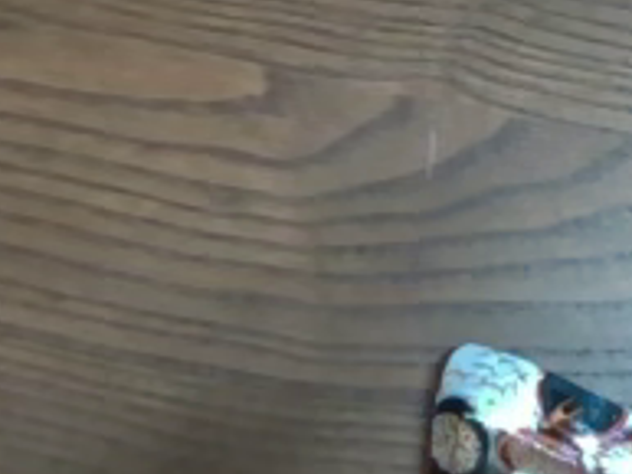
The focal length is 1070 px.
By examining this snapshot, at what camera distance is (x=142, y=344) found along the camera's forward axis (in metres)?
0.288

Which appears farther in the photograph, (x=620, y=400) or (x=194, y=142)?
(x=194, y=142)

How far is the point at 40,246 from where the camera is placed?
0.976 feet

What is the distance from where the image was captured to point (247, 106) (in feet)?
0.970

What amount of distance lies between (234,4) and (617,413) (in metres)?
0.151

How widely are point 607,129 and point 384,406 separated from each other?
3.71 inches

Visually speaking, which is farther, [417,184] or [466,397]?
[417,184]

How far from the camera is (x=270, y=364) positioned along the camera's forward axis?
0.925 feet

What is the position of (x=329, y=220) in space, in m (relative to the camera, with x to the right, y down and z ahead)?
(0.004, -0.004, 0.287)

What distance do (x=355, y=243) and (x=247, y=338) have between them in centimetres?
3.8

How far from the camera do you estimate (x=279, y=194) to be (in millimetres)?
290

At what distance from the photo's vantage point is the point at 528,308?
0.274 metres

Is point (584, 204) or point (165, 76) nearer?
point (584, 204)

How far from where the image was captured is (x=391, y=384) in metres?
0.276

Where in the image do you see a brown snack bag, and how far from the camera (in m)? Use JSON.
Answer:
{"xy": [555, 446], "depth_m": 0.244}

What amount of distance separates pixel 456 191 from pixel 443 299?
29 mm

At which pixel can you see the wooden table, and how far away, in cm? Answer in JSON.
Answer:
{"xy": [515, 57], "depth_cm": 28.7}

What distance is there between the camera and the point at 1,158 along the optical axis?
0.304 meters

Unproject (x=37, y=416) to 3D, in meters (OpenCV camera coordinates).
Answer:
(-0.074, 0.049, 0.289)
